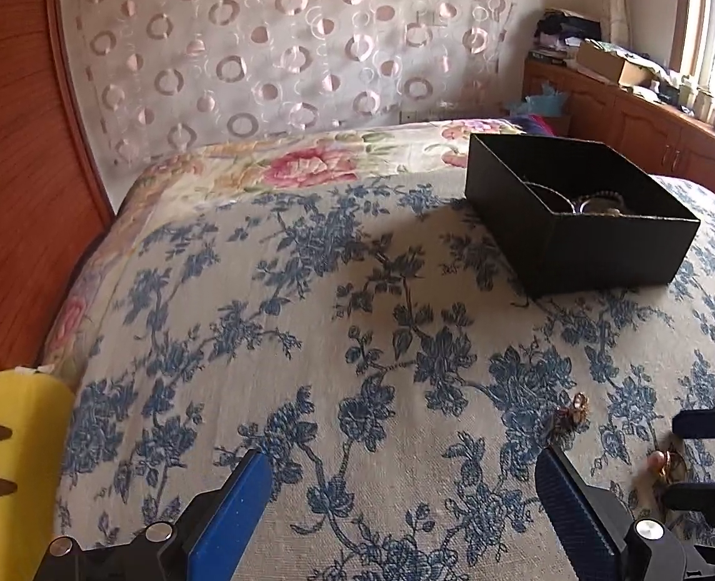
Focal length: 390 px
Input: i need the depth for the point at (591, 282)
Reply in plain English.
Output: Relative to the camera, the point at (591, 282) sits at a depth of 8.0 in.
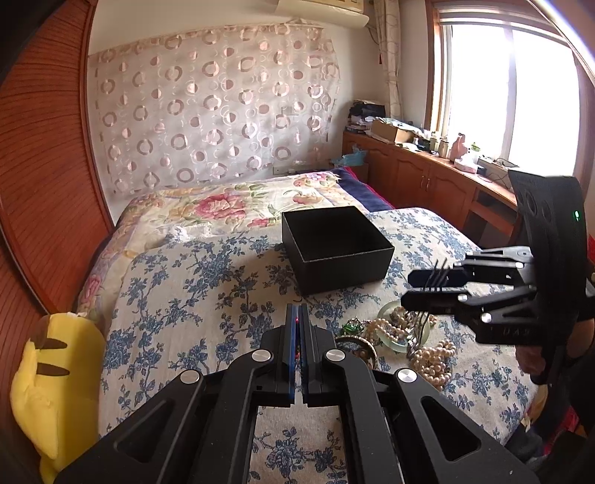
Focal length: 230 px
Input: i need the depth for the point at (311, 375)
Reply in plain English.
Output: Relative to the camera, the point at (311, 375) sits at a depth of 2.8 in.
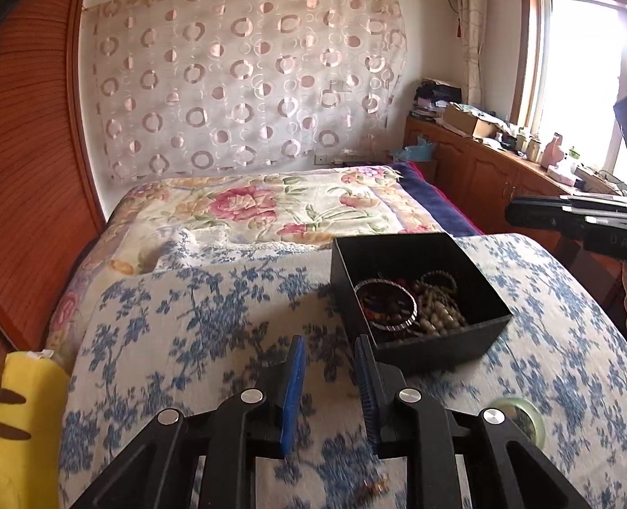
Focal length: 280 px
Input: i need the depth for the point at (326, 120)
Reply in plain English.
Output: Relative to the camera, the point at (326, 120) sits at a depth of 74.2 in.
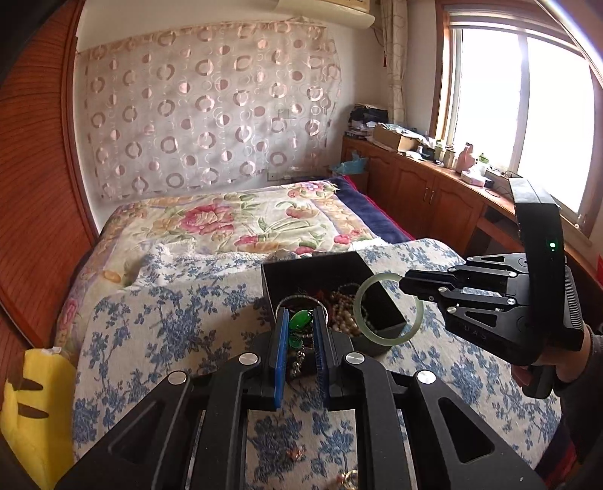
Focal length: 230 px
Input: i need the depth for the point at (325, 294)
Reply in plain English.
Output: Relative to the camera, the point at (325, 294) sits at a depth of 12.0 in.
